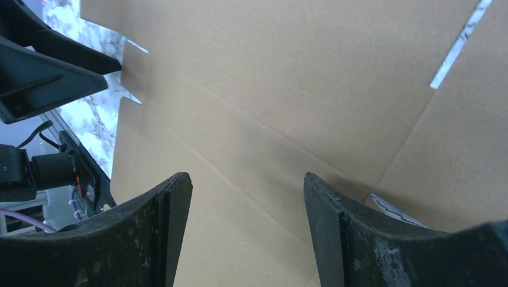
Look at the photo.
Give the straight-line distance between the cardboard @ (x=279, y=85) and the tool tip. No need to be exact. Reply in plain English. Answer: Around 7 centimeters to the cardboard @ (x=279, y=85).
